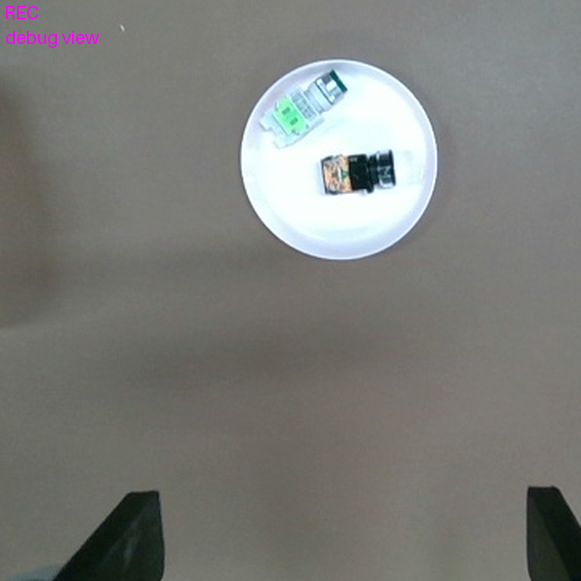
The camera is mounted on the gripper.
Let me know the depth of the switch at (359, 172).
0.572 meters
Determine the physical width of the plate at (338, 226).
0.185 meters
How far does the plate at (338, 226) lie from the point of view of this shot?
0.605 meters
